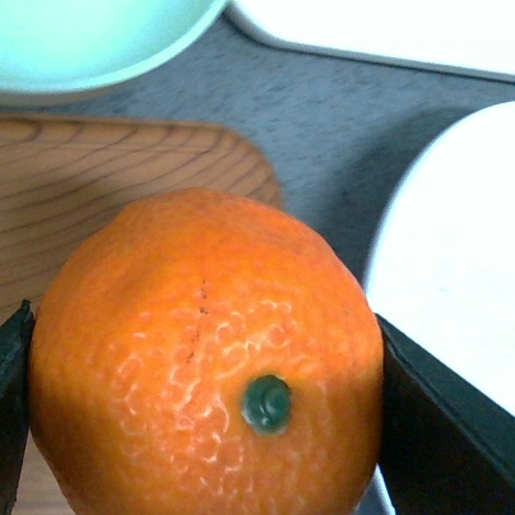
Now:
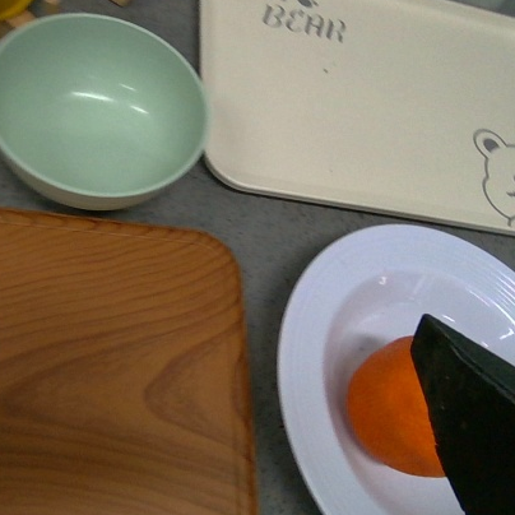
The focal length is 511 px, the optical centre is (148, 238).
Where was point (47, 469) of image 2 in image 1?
out of view
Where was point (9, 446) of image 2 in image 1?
out of view
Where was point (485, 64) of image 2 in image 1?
out of view
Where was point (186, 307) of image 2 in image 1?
hidden
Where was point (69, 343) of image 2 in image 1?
hidden
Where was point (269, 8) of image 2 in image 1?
out of view
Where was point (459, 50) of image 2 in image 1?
out of view
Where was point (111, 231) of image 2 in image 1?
[64, 139]
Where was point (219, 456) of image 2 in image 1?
hidden
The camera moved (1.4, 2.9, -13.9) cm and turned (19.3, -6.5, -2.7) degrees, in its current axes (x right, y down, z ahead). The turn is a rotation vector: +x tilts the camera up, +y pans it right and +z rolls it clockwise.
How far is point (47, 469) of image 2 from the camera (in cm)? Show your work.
Same point in image 1: out of view, so can't triangulate
Estimated depth ≈ 24.6 cm
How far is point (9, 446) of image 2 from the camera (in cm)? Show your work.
Same point in image 1: out of view, so can't triangulate
Estimated depth ≈ 24.6 cm
